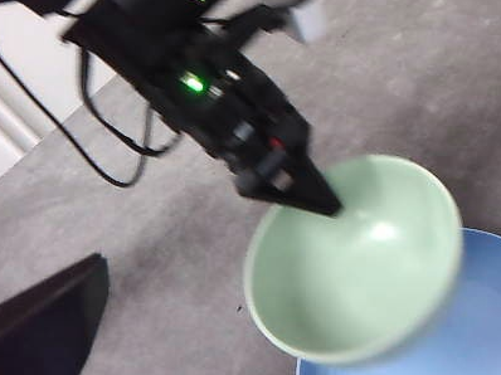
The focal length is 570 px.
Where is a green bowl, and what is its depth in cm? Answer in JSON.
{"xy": [340, 287], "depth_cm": 38.6}
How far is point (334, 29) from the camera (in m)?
0.735
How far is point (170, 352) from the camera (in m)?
0.486
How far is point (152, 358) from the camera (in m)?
0.489
